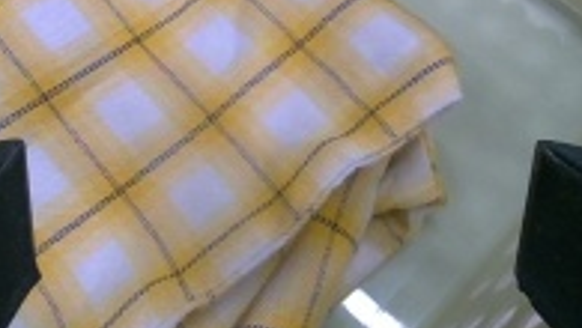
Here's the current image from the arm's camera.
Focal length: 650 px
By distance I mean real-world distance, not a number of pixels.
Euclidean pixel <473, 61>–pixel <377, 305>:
3 in
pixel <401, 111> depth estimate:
6 in
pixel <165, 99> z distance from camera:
6 in
